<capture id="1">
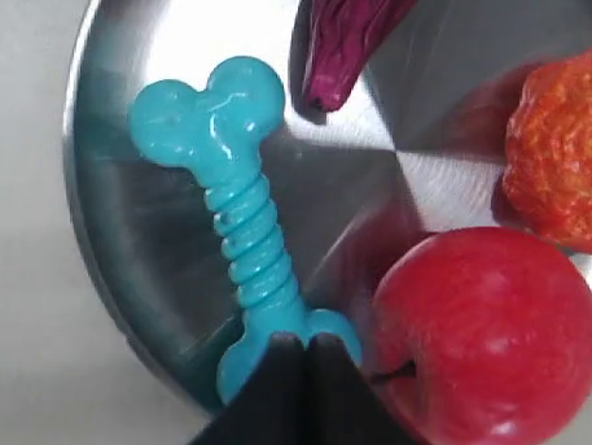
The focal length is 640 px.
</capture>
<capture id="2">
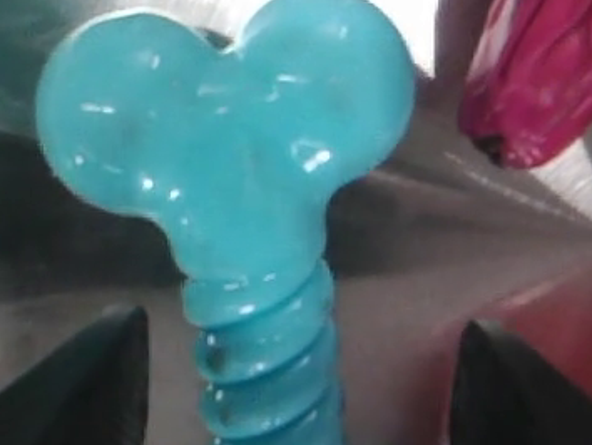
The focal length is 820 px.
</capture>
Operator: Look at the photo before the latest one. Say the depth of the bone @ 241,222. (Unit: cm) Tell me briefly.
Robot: Looks like 23.3 centimetres.
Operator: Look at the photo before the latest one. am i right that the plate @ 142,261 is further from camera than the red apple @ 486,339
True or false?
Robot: true
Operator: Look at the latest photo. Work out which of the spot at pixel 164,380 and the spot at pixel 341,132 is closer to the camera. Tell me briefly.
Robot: Closer: the spot at pixel 341,132
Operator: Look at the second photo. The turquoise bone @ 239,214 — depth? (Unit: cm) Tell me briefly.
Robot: It's 12.5 centimetres away.
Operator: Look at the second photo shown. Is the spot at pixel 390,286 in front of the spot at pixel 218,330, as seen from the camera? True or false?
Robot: false
